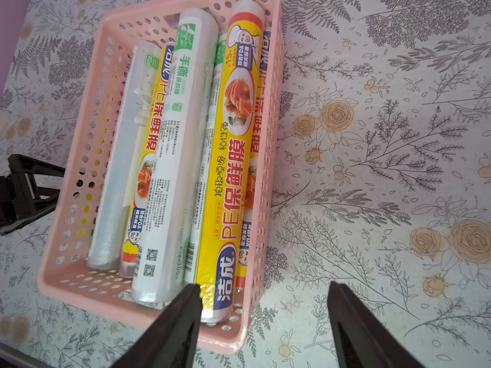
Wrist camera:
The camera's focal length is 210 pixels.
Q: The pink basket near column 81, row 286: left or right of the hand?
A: Pretty sure it's left.
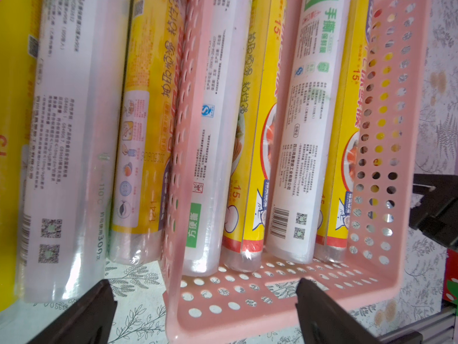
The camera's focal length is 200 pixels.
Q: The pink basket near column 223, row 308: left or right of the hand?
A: Pretty sure it's right.
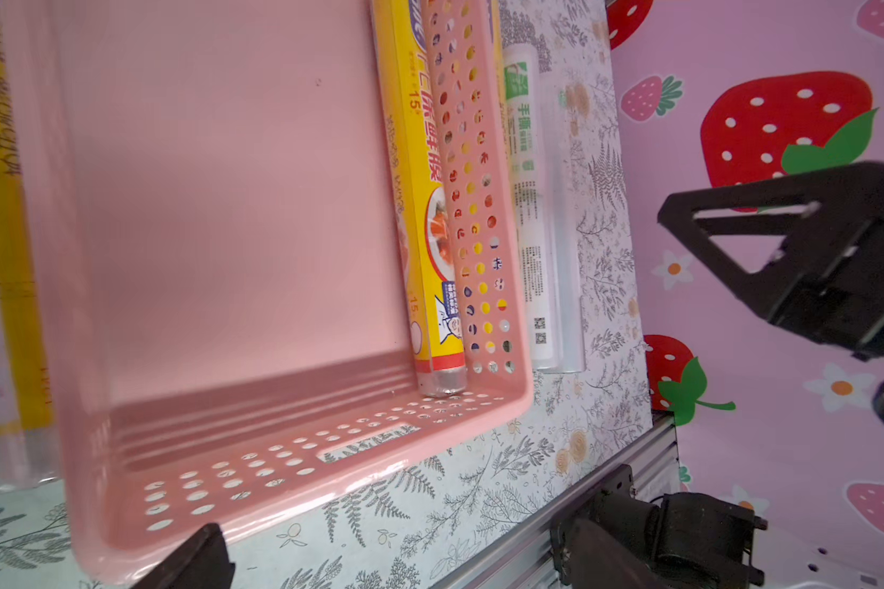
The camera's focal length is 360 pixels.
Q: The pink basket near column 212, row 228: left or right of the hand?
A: Pretty sure it's left.
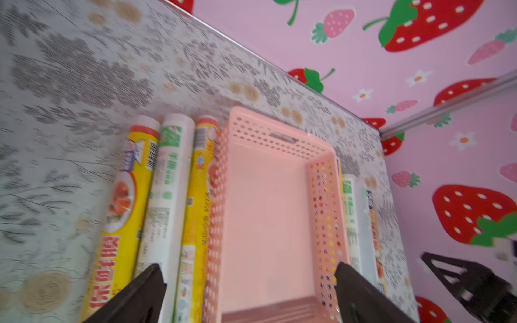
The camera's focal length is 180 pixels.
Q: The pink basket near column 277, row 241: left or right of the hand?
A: Pretty sure it's right.
